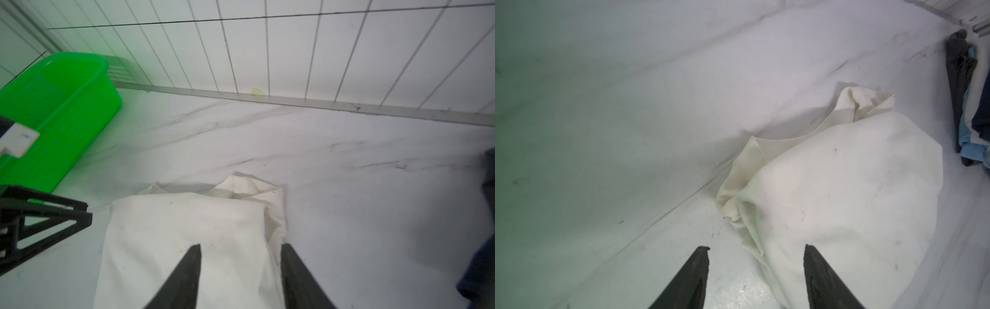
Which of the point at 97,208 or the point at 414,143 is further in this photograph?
the point at 97,208

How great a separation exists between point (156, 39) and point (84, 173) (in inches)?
12.15

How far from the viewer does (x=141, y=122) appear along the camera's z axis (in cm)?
41.5

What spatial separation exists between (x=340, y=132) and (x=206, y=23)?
0.940ft

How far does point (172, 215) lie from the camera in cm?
28.9

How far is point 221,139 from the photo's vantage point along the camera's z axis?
345mm

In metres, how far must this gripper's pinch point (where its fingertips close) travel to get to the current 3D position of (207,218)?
0.193

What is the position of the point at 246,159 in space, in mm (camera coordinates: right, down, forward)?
(10, 11, 312)

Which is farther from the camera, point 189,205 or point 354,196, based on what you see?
point 189,205

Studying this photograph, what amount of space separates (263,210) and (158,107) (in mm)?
346

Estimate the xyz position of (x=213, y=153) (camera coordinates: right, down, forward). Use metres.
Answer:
(-0.053, 0.000, 0.334)

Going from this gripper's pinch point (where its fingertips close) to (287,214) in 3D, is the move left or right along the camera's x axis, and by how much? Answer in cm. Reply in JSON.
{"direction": "right", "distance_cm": 7.0}

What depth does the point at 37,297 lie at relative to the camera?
0.271m

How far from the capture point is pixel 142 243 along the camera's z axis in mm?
277

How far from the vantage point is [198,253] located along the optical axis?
0.089 m

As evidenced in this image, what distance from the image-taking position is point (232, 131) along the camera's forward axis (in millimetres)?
349

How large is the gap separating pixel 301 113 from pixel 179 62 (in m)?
0.277

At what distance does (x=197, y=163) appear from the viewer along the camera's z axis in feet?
1.078

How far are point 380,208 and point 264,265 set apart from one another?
0.173m

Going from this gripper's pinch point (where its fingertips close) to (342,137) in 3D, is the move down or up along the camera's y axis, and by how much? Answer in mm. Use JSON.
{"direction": "up", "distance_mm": 75}

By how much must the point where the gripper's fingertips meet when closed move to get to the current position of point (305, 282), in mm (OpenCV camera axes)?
(26, -4, -29)

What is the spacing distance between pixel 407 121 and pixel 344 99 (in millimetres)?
100

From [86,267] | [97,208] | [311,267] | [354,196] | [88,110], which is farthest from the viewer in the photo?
[88,110]

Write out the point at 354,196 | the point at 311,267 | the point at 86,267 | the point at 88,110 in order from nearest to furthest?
the point at 311,267, the point at 354,196, the point at 86,267, the point at 88,110

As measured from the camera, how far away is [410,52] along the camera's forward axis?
24.5 cm

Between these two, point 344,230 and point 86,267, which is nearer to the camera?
point 344,230

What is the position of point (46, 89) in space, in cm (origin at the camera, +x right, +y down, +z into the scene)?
(-50.2, -15.5, 44.6)
